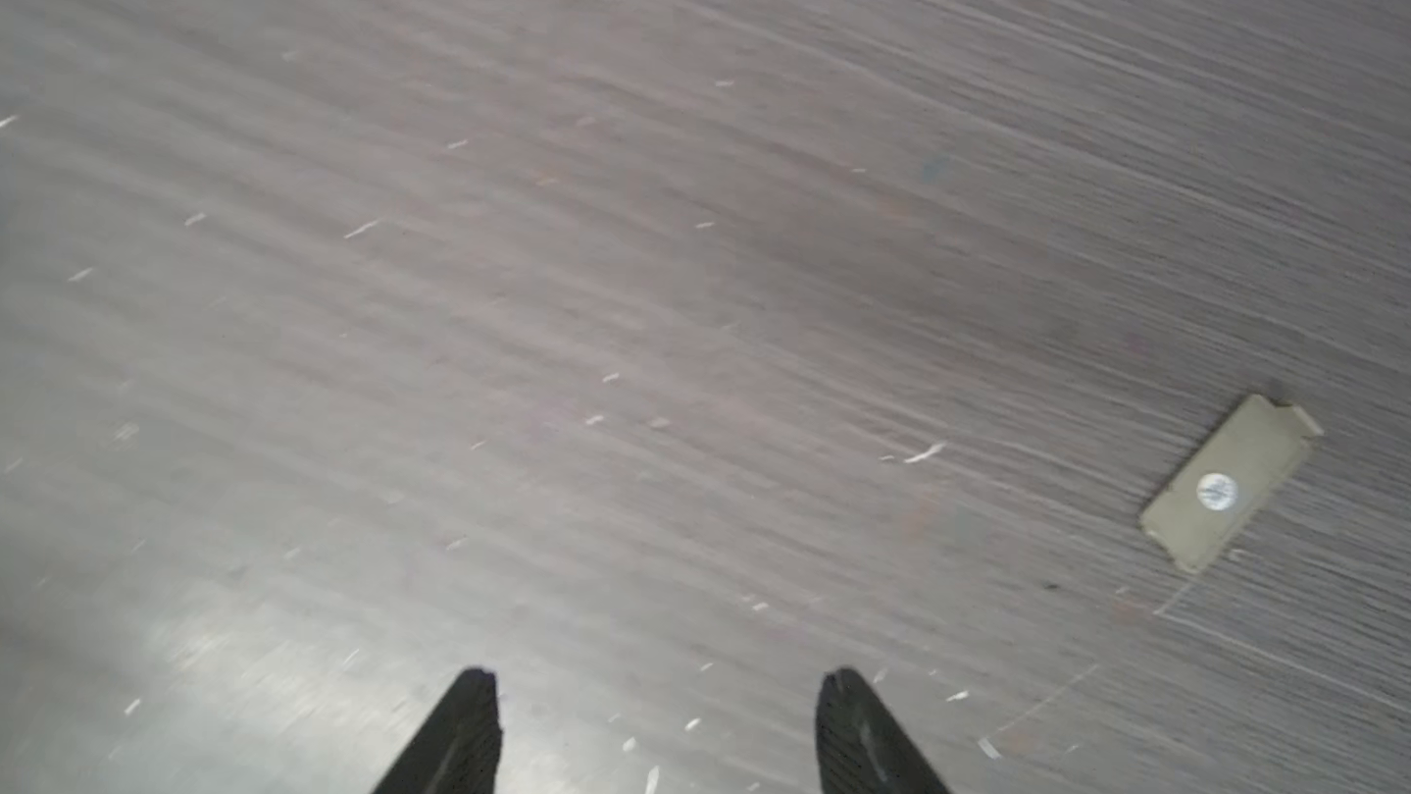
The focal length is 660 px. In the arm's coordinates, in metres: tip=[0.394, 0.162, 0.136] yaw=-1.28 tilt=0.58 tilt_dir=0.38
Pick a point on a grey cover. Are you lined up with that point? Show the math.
Grey cover: at (1230, 483)
Going straight down, the gripper lands at: (674, 533)
Error right in the picture ≈ 0.182 m
Error up in the picture ≈ 0.015 m
Picture right, in the arm's axes = (cos(yaw), sin(yaw)) = (cos(-1.28), sin(-1.28)) = (0.287, -0.958)
Picture up, in the arm's axes = (-sin(yaw), cos(yaw)) = (0.958, 0.287)
Move = error right × picture right + error up × picture up = 0.182 × (0.287, -0.958) + 0.015 × (0.958, 0.287) = (0.067, -0.170) m
Target = tip + move = (0.394, 0.162) + (0.067, -0.170) = (0.461, -0.008) m
Length of the move = √(0.067² + (-0.170)²) = 0.183 m
Lined up (within 0.02 m)? 0.183 ≥ 0.02, so no
